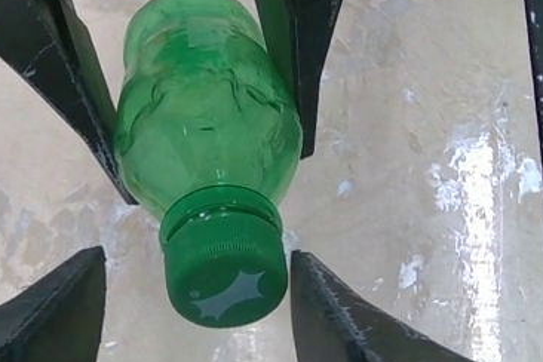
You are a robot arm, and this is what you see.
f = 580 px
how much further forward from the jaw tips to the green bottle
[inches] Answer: About 1.4 inches
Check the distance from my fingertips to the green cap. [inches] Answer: About 0.7 inches
